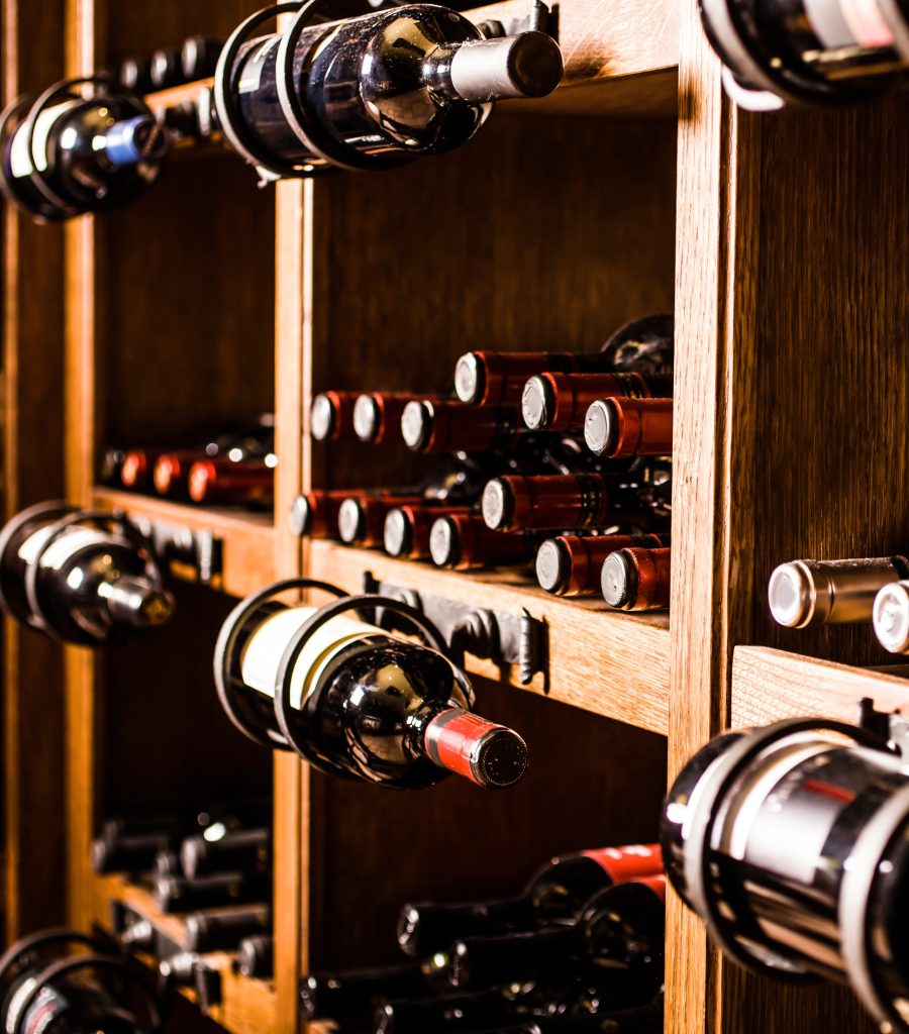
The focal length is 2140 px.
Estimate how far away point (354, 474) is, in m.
1.440
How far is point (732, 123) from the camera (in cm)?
103.6
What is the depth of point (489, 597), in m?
1.214
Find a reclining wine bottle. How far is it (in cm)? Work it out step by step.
Location: (358, 698)
Edge pixels: (218, 639), (525, 766)
Size in pixels = √((525 - 218)² + (766 - 639)²) = 332 px
Actual size ≈ 17.9 cm
Distance from the camera = focal length · actual size / size in pixels = 2140 · 17.9 / 332 = 115.4 cm
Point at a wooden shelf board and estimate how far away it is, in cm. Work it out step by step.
Location: (576, 633)
Edge pixels: (312, 543), (666, 686)
Size in pixels = √((666 - 312)² + (686 - 543)²) = 382 px
Actual size ≈ 20.5 cm
Distance from the camera = focal length · actual size / size in pixels = 2140 · 20.5 / 382 = 114.8 cm
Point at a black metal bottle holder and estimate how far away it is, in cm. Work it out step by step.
Location: (289, 660)
Edge pixels: (218, 698), (421, 613)
Size in pixels = √((421 - 218)² + (698 - 613)²) = 220 px
Actual size ≈ 12.6 cm
Distance from the camera = focal length · actual size / size in pixels = 2140 · 12.6 / 220 = 122.6 cm
